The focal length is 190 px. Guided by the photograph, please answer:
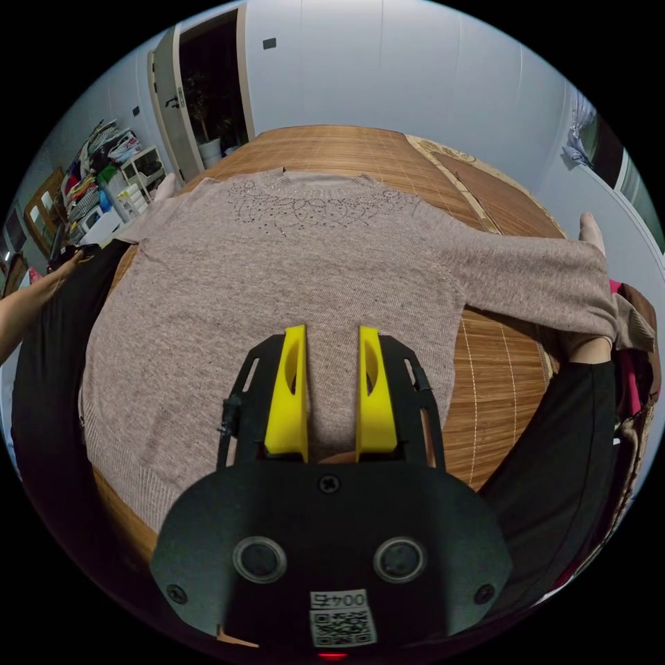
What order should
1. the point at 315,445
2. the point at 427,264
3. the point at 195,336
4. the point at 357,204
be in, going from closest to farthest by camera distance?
the point at 315,445
the point at 195,336
the point at 427,264
the point at 357,204

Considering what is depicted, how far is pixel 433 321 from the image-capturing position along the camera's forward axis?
0.648 ft

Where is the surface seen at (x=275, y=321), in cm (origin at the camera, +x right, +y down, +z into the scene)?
(-6.0, -1.9, 19.5)

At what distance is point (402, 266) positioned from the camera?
0.23m

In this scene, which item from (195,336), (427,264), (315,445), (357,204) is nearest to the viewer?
(315,445)

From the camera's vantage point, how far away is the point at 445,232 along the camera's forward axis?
0.844 ft

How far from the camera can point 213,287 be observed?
215 millimetres

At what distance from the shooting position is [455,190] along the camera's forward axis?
36.5cm

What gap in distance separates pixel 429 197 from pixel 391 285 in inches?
12.19

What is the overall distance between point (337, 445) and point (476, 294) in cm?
23.8

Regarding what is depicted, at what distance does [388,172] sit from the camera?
37.8cm

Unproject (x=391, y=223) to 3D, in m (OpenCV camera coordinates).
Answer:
(0.093, -0.186, 0.270)

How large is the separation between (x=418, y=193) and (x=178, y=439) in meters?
0.57

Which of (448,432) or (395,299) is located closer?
(448,432)

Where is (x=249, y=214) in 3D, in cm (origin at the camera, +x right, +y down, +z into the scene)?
(-14.5, -21.9, 27.8)

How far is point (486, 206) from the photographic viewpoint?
13.82 inches

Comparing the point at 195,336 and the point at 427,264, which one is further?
the point at 427,264

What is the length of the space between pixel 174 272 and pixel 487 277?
448 mm

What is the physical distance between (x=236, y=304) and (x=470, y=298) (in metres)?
0.28

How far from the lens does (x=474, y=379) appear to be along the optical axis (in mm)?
175

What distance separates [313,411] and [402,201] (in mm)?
387

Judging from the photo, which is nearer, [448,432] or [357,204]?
[448,432]

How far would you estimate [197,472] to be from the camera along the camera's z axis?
12.9 centimetres
